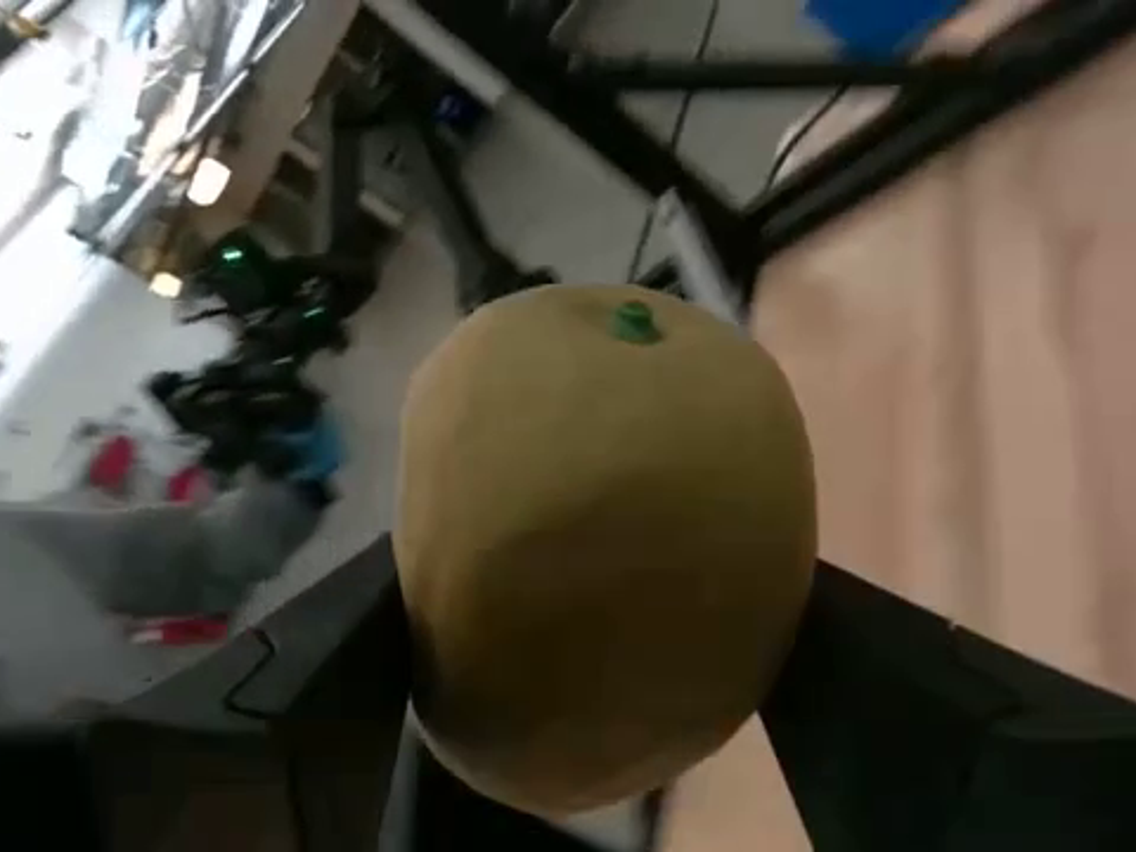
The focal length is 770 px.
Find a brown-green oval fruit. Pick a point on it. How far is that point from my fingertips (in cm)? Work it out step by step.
Where the fingertips would meet: at (570, 563), depth ≈ 10.9 cm
Brown-green oval fruit: at (604, 531), depth ≈ 7.7 cm
Ahead = object depth - fingertip depth = 7.7 - 10.9 = -3.2 cm
Right of the fingertips ≈ 0.0 cm
Down from the fingertips ≈ -0.9 cm
Total distance = √(ahead² + right² + down²) = √((-3.2)² + 0.0² + (-0.9)²) = 3.3 cm
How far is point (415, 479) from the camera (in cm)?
8.4
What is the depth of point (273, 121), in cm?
460.5
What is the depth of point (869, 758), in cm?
7.2
